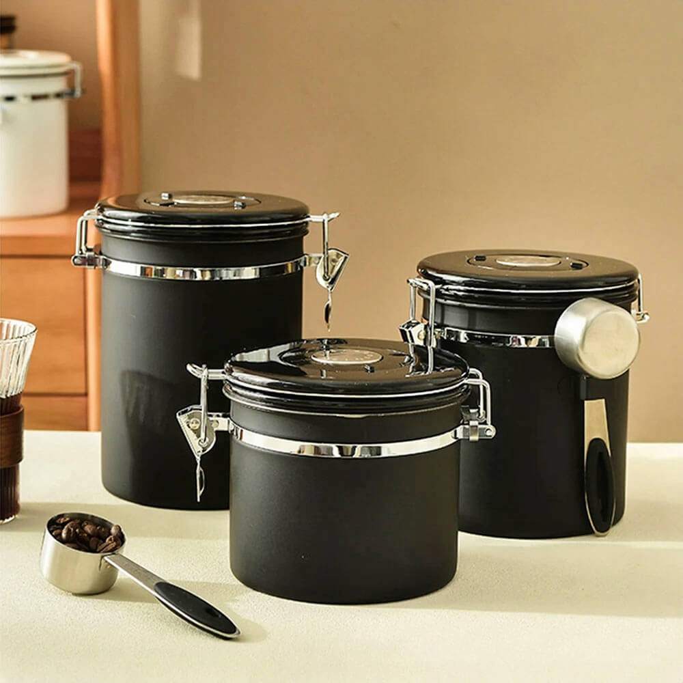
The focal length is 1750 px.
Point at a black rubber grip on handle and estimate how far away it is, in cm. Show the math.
Pixel: (600, 486)
Opposite edges: (597, 438), (602, 533)
Size in the image = √((602 − 597)² + (533 − 438)²) = 95 px
Real size ≈ 5.3 cm
Distance = focal length × real size ÷ size in the image = 1750 × 5.3 ÷ 95 = 97.6 cm
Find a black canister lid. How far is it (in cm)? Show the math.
Pixel: (345, 375)
Opposite edges: (227, 375), (466, 373)
Size in the image = √((466 − 227)² + (375 − 373)²) = 239 px
Real size ≈ 12.0 cm
Distance = focal length × real size ÷ size in the image = 1750 × 12.0 ÷ 239 = 87.9 cm
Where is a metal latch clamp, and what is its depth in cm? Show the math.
Pixel: (201, 421)
Opposite edges: (199, 501), (204, 366)
Size in the image = √((204 − 199)² + (501 − 366)²) = 135 px
Real size ≈ 7.1 cm
Distance = focal length × real size ÷ size in the image = 1750 × 7.1 ÷ 135 = 92.0 cm
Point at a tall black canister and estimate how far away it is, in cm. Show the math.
Pixel: (187, 316)
Opposite edges: (124, 496), (233, 193)
Size in the image = √((233 − 124)² + (496 − 193)²) = 322 px
Real size ≈ 18.7 cm
Distance = focal length × real size ÷ size in the image = 1750 × 18.7 ÷ 322 = 101.6 cm
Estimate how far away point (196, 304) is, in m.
1.00
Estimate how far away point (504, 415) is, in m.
0.96
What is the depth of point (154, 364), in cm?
101.3
